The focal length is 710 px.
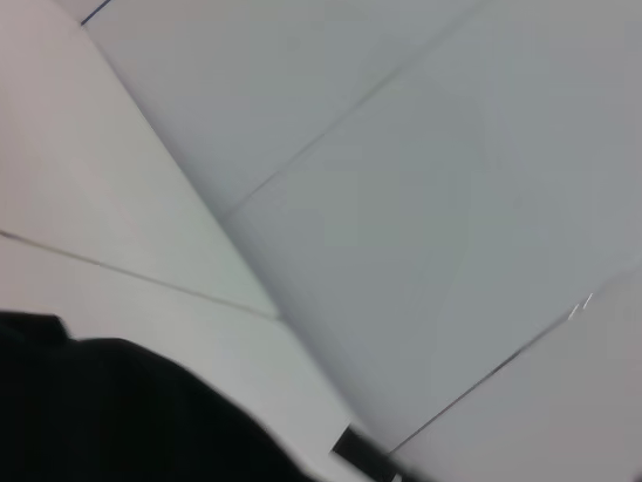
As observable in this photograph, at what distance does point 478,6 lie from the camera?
34.92 inches

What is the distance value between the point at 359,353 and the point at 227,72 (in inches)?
16.54

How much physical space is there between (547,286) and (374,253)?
204mm

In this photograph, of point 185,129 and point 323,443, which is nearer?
point 323,443

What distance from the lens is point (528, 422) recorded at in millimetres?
791

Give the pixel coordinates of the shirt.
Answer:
(103, 427)

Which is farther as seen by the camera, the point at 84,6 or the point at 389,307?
the point at 84,6

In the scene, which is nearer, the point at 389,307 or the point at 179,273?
the point at 179,273

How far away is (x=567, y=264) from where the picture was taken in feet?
2.65

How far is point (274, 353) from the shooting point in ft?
2.35

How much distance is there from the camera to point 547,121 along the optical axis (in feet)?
2.75

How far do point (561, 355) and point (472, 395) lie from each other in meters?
0.11

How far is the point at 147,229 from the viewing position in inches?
26.43

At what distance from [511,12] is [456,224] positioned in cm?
26.9

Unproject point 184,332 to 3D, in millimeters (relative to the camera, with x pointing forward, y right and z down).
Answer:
(568, -108, 73)

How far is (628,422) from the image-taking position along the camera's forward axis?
2.497 feet

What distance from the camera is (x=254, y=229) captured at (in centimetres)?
92.8

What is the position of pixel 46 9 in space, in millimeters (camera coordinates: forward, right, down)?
(965, -370, -312)
